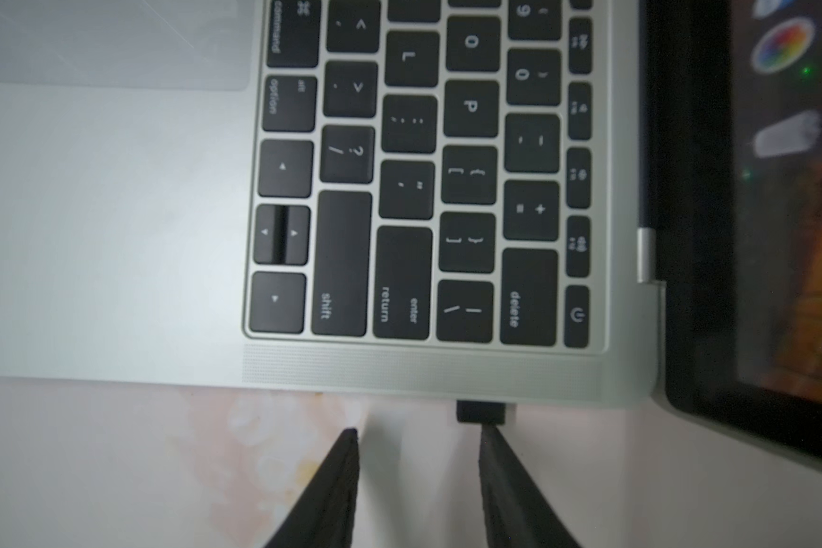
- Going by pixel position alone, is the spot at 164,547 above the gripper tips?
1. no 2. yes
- 1. no
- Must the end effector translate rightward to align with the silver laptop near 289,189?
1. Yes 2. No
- 2. No
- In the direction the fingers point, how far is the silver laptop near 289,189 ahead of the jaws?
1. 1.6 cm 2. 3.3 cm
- 2. 3.3 cm
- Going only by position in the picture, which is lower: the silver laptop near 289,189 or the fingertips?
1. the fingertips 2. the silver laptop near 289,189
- 1. the fingertips
